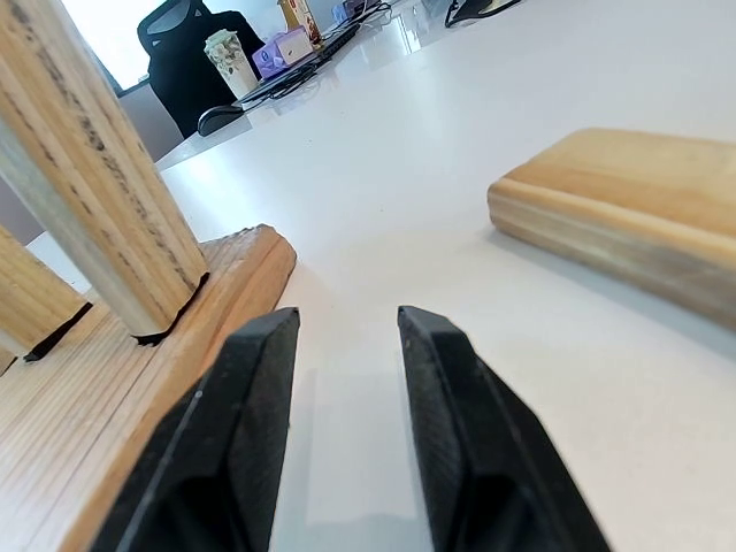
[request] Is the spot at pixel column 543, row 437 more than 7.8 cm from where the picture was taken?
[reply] nope
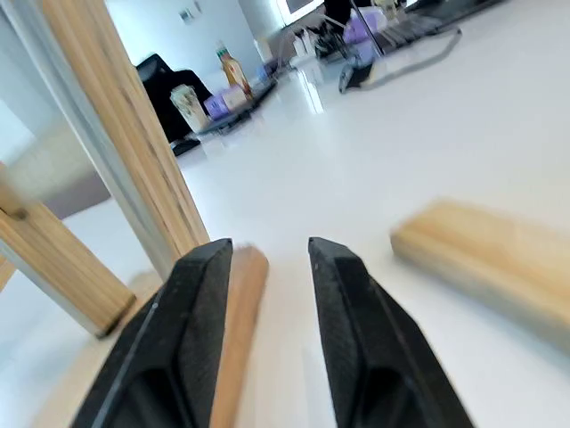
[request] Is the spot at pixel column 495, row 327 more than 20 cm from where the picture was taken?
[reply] nope
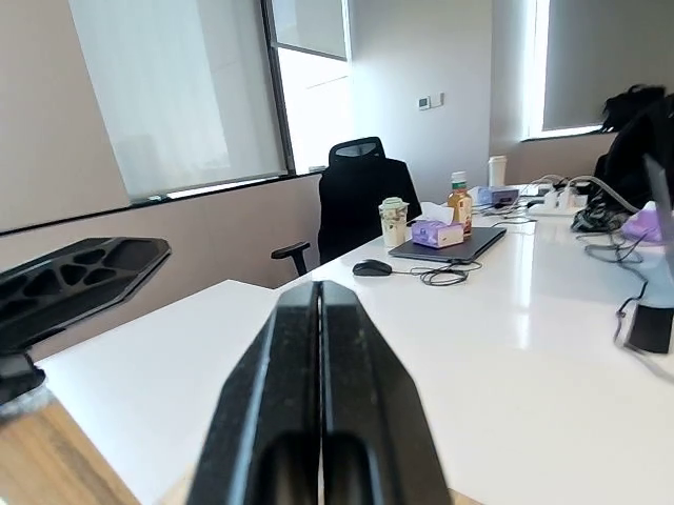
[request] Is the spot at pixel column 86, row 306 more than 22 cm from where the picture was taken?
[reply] nope
